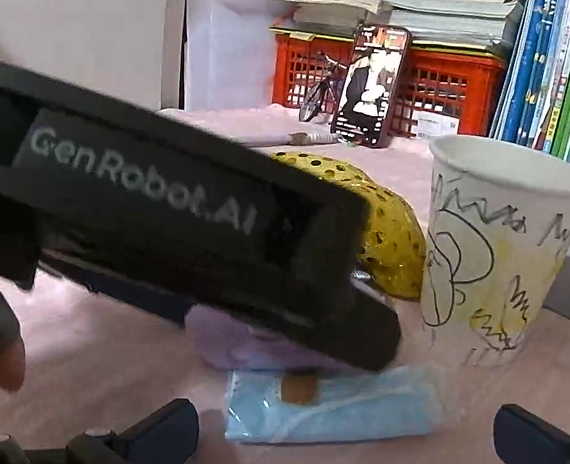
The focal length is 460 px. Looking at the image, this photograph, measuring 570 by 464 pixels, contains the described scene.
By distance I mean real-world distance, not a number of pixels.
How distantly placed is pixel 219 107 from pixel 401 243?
58.3cm

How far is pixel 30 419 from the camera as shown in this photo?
152mm

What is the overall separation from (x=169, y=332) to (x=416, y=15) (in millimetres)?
542

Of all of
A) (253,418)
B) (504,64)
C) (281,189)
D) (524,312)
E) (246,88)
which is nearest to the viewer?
(281,189)

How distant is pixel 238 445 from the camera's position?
14.9cm

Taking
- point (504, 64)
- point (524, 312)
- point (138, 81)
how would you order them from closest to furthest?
point (524, 312) < point (504, 64) < point (138, 81)

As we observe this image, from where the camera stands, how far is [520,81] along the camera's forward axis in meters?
0.52

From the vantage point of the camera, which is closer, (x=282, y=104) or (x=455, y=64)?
(x=455, y=64)

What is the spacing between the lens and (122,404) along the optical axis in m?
0.16

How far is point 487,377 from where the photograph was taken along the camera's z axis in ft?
0.61

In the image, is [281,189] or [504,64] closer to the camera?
[281,189]

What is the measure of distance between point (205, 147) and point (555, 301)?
23.9 cm

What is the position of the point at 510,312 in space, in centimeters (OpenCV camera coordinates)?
(9.4, 3.3, 17.8)

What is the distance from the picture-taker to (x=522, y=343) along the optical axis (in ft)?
0.64

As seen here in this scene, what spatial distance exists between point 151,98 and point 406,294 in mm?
541

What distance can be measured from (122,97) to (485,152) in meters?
0.54

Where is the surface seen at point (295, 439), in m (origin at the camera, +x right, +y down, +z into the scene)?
(0.002, 0.068, 0.144)

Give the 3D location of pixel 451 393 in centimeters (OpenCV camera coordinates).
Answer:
(6.8, 6.6, 17.6)

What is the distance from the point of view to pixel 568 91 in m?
0.50

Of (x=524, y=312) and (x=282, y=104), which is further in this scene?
(x=282, y=104)

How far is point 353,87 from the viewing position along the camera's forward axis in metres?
0.60

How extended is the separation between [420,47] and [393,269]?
1.481 ft

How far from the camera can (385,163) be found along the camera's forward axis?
50.5cm
